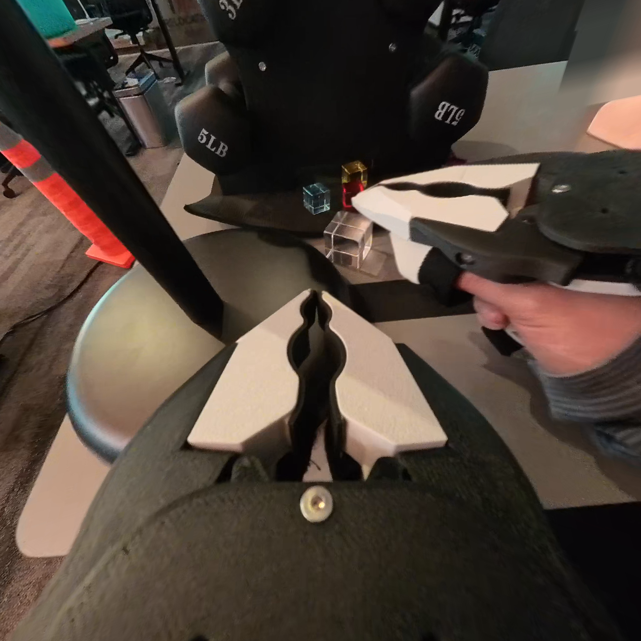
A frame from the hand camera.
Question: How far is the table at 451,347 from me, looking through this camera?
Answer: The table at 451,347 sits about 8.8 in away.

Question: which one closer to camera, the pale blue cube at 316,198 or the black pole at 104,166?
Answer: The black pole.

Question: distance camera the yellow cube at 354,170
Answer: I'd say 13.5 in.

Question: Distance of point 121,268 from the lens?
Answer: The camera is 55.0 in from point 121,268.

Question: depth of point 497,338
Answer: It's about 7.6 in away.

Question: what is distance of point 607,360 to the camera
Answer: Estimated at 4.9 in.

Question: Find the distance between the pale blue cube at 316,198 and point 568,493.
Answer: About 13.0 in apart.

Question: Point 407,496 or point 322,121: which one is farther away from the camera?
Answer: That's point 322,121.

